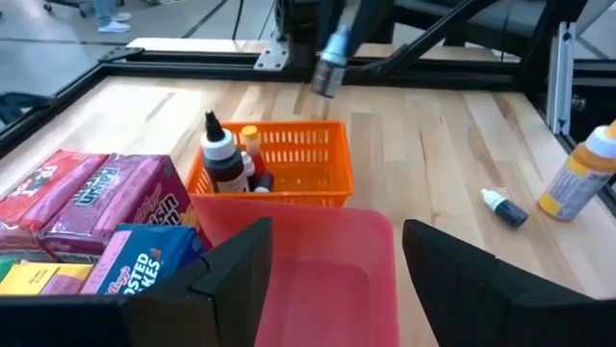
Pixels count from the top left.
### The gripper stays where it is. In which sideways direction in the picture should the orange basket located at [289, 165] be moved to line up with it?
Right.

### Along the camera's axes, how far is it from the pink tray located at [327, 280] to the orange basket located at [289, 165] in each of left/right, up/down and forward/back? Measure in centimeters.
Left: 4.1 cm, up: 10.5 cm, forward: 10.2 cm.

